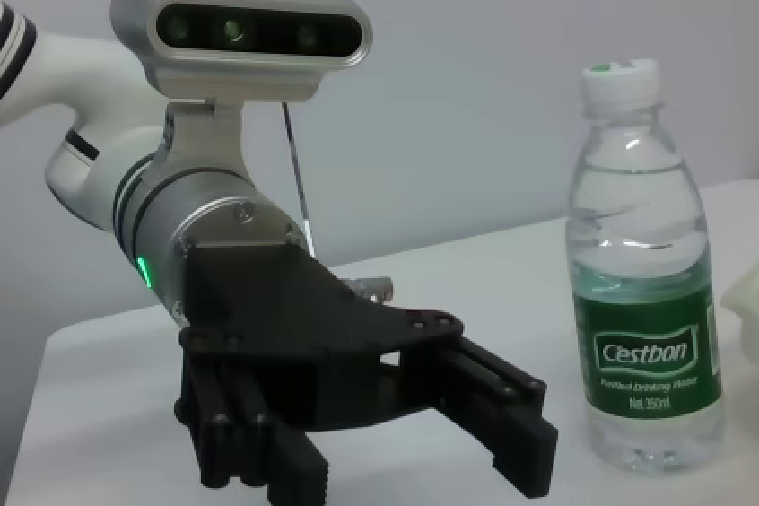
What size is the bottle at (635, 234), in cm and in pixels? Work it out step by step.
Real size ≈ 18.0 cm
Edges: (614, 63), (666, 472)
Apparent size = √((666 − 614)² + (472 − 63)²) = 412 px
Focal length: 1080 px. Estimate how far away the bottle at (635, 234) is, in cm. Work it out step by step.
Depth = focal length × real size ÷ apparent size = 1080 × 18.0 ÷ 412 = 47.2 cm
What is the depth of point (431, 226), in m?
0.90
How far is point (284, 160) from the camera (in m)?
0.87
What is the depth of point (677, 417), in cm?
47.0
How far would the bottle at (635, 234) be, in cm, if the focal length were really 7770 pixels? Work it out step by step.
Depth = focal length × real size ÷ apparent size = 7770 × 18.0 ÷ 412 = 339.5 cm
